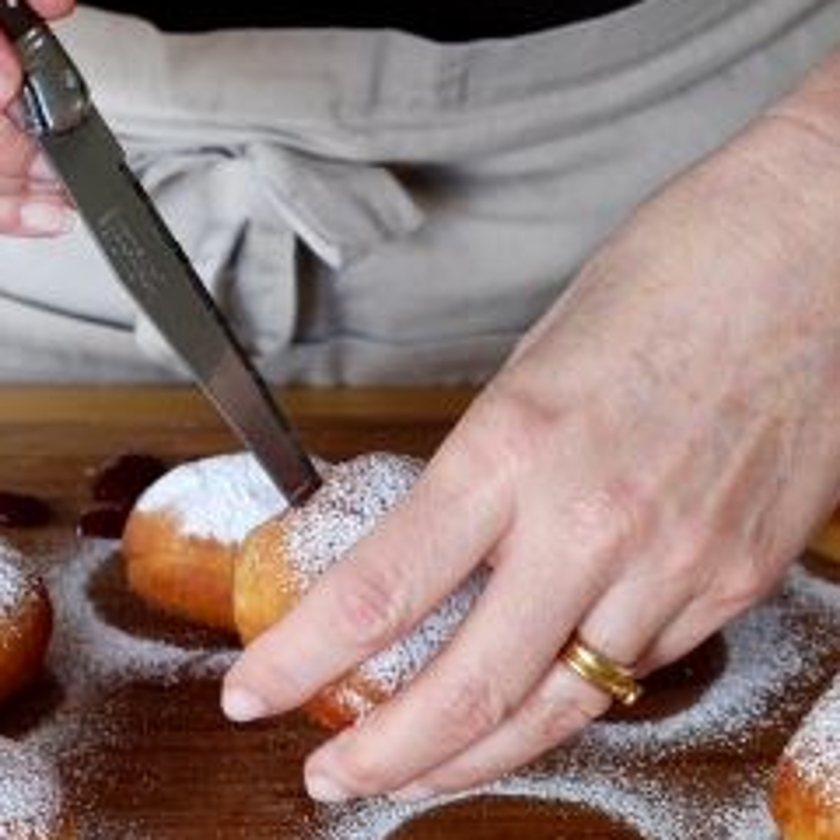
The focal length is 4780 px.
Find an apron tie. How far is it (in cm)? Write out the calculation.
Position in the image: (267, 229)
Opposite edges: (180, 243), (418, 204)
Apparent span = sqrt((418 - 180)^2 + (243 - 204)^2) = 241 px
Real span: about 7.0 cm
Depth = focal length * real span / apparent span = 4780 * 7.0 / 241 = 138.8 cm
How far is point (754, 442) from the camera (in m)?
1.126
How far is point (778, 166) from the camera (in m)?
1.131
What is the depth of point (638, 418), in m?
1.116
